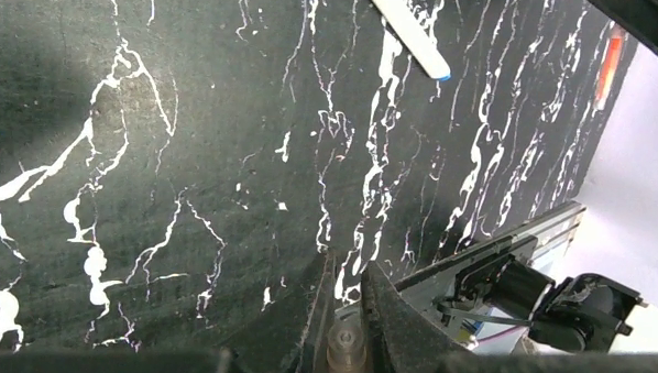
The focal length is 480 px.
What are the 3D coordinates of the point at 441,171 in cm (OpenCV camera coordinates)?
(8.9, -1.2, 37.2)

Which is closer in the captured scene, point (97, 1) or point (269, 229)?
point (97, 1)

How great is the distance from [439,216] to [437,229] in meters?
0.014

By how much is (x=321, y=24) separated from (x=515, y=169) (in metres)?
0.323

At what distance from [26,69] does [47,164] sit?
1.30 inches

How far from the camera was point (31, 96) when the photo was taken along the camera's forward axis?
0.520ft

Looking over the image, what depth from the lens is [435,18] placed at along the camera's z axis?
0.289 metres

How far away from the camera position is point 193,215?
0.221m

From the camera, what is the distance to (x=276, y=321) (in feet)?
0.294

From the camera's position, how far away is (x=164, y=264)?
221 mm

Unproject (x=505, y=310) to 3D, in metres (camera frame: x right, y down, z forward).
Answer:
(0.204, 0.143, 0.533)

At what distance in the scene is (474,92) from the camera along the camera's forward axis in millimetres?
359

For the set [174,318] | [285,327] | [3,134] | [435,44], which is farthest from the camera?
[435,44]

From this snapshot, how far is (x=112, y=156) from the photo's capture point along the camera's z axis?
0.185 metres

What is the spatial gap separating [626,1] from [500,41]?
91 mm

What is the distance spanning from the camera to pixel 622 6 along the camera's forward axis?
1.096 feet

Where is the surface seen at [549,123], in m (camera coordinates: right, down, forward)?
(0.236, -0.067, 0.498)

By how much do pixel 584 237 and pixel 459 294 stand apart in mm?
370

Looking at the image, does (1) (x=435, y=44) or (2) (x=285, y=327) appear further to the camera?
(1) (x=435, y=44)

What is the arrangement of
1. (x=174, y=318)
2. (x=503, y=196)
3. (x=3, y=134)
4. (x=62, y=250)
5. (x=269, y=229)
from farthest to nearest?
1. (x=503, y=196)
2. (x=269, y=229)
3. (x=174, y=318)
4. (x=62, y=250)
5. (x=3, y=134)

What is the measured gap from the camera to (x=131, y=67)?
17.7cm

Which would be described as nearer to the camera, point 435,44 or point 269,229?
point 269,229

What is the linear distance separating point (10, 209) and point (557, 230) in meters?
0.686
